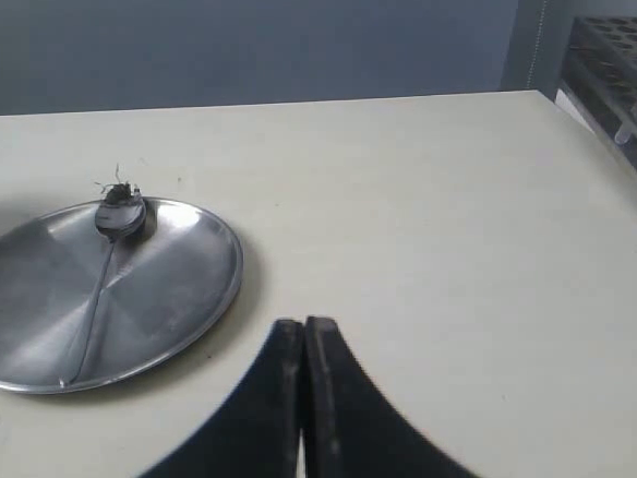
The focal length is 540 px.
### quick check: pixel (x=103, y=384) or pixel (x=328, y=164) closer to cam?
Pixel (x=103, y=384).

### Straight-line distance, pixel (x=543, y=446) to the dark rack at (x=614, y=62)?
~15.7 in.

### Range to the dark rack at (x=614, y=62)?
~20.7 in.

